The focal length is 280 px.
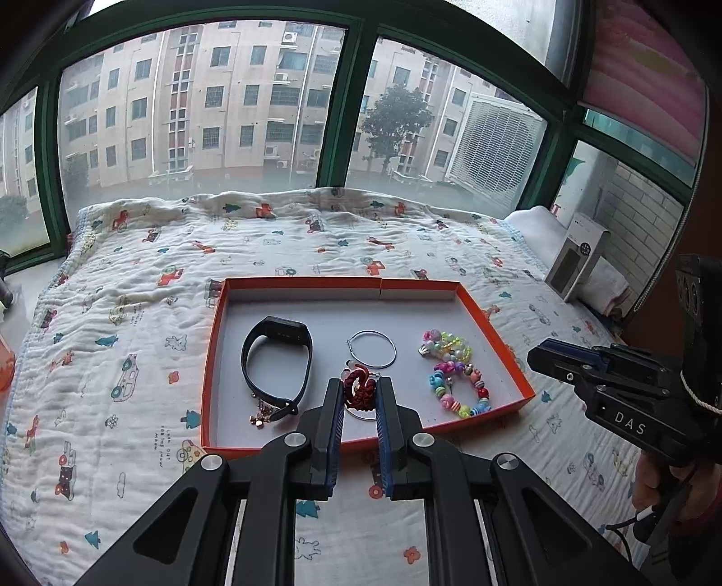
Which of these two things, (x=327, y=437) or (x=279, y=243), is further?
(x=279, y=243)

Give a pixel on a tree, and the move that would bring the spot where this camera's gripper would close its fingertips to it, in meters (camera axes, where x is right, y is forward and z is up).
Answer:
[395, 122], offset (0.067, 0.329, 0.420)

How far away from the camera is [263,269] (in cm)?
34.6

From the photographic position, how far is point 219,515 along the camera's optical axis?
4.7cm

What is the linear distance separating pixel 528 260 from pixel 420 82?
46.6 centimetres

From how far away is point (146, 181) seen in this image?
35.6 centimetres

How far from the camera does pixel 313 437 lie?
0.078 metres

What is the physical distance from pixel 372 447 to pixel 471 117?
679 mm

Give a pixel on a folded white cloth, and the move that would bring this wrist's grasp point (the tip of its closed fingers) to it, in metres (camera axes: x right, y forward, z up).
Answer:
(537, 226), offset (0.464, 0.470, 0.266)

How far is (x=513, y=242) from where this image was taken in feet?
1.970

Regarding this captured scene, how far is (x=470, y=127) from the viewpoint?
509 millimetres

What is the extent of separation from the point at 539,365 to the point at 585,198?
1007mm

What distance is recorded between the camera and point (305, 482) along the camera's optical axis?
61 mm

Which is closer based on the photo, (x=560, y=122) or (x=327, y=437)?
(x=327, y=437)

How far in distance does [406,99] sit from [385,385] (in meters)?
0.562

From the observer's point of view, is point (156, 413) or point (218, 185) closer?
point (156, 413)

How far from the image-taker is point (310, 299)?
1.056 ft

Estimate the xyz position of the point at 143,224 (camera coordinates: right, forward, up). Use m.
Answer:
(-0.375, 0.348, 0.153)

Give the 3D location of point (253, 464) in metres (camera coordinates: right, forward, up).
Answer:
(-0.032, 0.068, -0.044)
